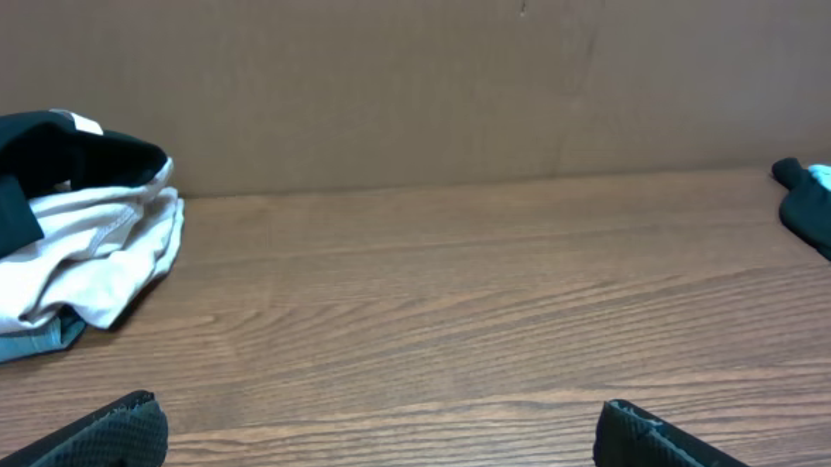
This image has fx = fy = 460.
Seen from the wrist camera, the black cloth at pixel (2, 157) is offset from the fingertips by 272 millimetres left.
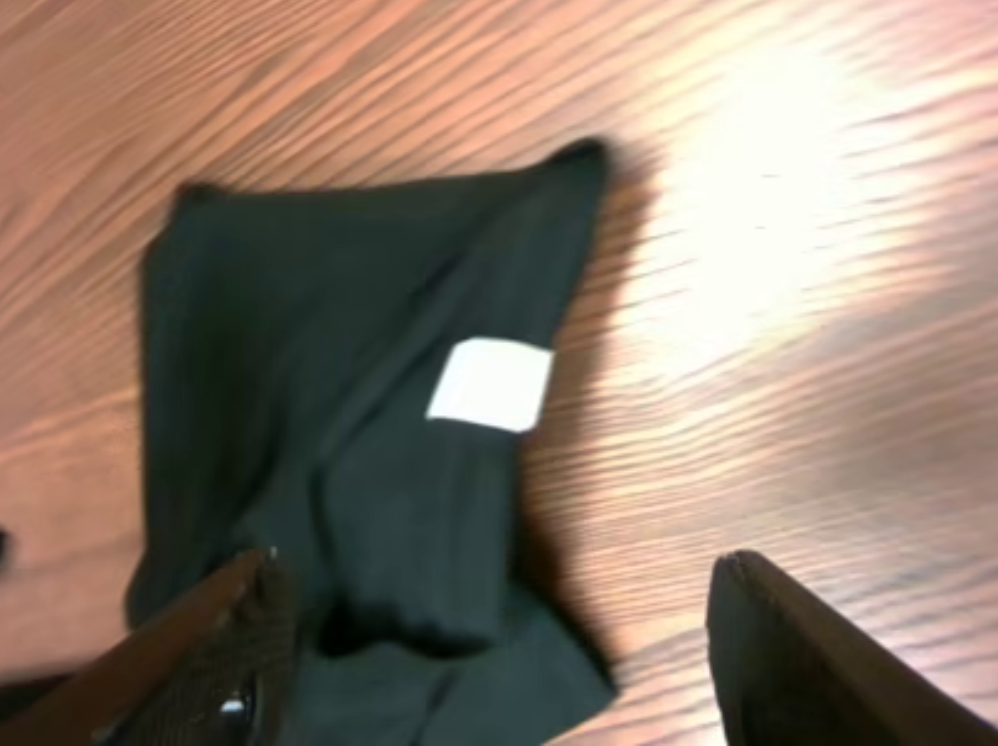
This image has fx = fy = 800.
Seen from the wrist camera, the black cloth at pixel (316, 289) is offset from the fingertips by 78 millimetres left.
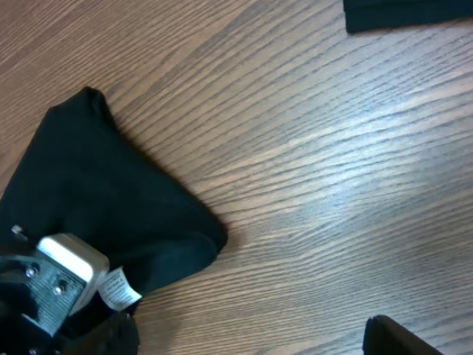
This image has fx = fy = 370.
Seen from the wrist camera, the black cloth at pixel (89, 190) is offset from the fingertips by 163 millimetres left.
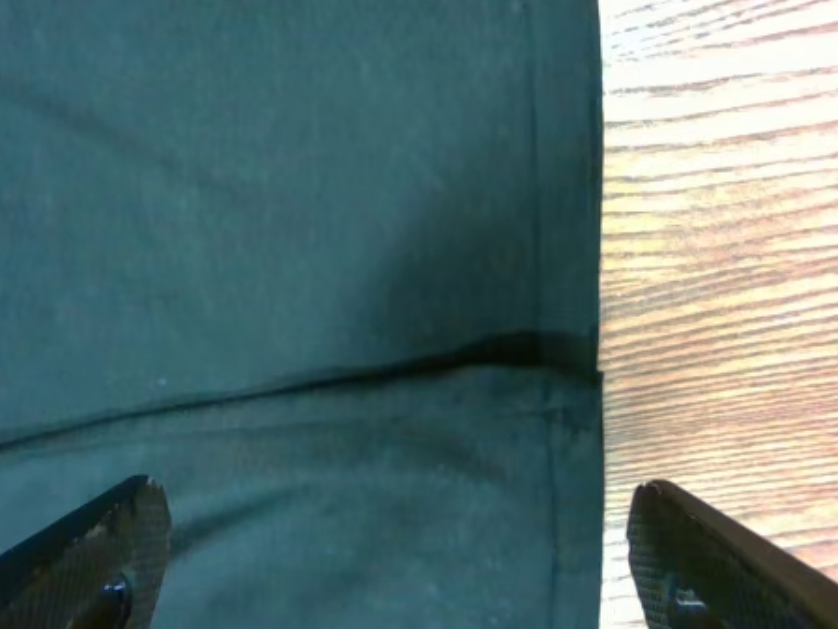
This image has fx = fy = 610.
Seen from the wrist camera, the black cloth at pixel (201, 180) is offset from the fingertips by 71 millimetres left.
